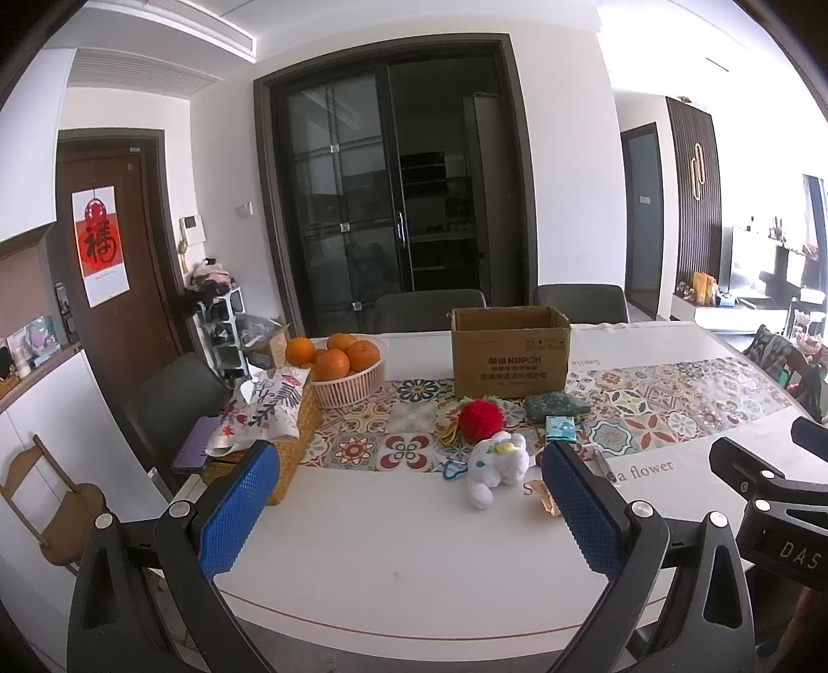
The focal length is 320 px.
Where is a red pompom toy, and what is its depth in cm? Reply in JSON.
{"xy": [481, 418], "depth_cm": 50.3}
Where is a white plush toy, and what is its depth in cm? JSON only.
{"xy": [496, 462], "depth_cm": 41.6}
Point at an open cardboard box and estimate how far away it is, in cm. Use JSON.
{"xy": [509, 348], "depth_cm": 57.6}
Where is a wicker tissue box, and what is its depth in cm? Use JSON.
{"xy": [269, 425], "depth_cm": 40.6}
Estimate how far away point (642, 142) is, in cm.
226.3
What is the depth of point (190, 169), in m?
1.549
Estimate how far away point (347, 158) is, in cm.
160.3
